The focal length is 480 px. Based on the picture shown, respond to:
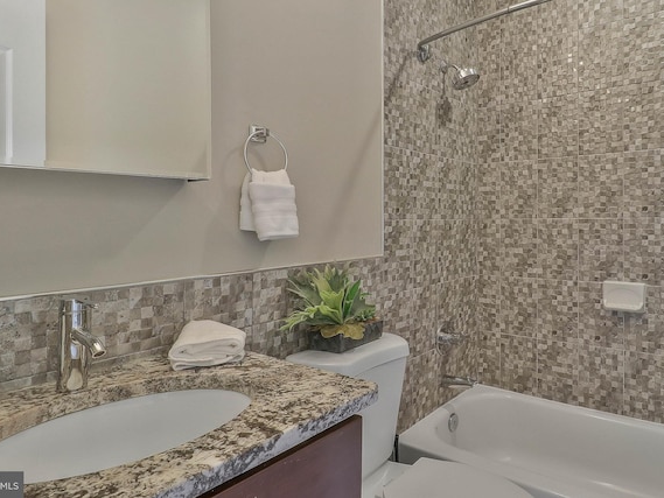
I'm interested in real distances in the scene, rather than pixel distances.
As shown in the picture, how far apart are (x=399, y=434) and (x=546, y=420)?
766 millimetres

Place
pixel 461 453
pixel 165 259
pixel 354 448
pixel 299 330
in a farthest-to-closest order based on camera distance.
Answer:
1. pixel 461 453
2. pixel 299 330
3. pixel 165 259
4. pixel 354 448

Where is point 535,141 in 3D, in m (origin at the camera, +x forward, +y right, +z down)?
(2.31, 0.97, -0.51)

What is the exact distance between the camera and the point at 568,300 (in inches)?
87.6

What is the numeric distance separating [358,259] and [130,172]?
2.93 feet

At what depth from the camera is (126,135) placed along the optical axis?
1.04 m

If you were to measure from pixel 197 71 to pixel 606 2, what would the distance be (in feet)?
6.24

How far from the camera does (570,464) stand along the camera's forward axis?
2.10 metres

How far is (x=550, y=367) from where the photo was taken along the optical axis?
229 cm

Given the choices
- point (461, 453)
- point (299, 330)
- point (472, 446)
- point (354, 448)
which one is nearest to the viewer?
point (354, 448)

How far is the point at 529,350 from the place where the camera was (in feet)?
7.70

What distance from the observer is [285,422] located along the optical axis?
0.74 metres

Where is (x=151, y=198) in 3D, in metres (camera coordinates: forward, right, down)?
(1.10, -0.42, -0.12)

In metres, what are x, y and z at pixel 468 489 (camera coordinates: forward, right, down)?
(1.38, 0.39, 0.69)

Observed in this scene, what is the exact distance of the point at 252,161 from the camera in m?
1.34

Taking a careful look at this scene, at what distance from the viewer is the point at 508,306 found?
241 cm

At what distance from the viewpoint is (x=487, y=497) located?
4.38 ft

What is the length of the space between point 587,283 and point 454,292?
1.89 feet

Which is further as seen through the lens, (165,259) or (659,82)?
(659,82)

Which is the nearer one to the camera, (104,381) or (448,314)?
(104,381)

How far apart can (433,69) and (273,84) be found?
100cm

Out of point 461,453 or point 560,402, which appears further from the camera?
point 560,402

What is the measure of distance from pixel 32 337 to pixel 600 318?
2.17 metres
